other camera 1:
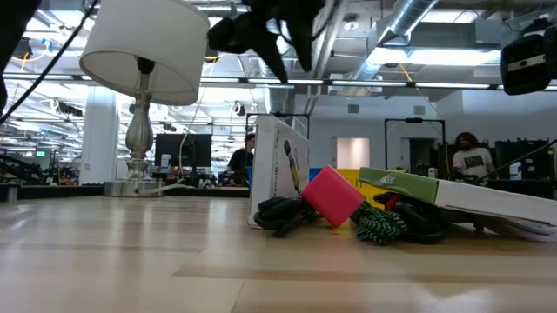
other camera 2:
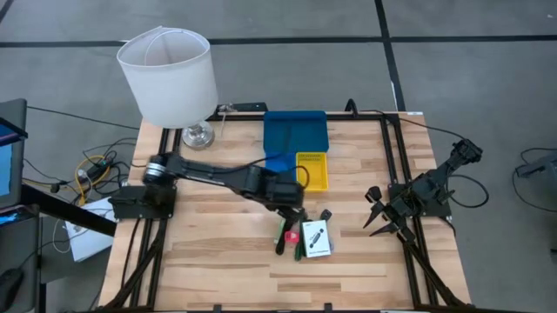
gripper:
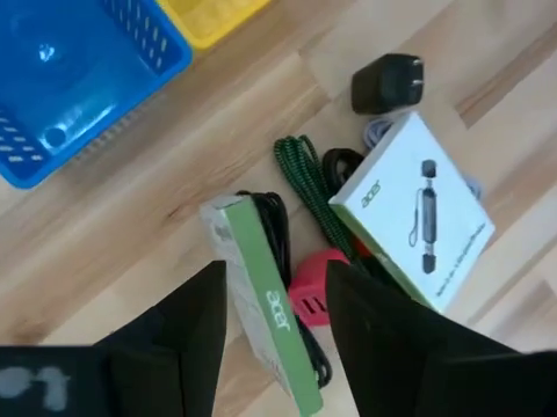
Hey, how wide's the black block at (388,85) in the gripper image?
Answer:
49mm
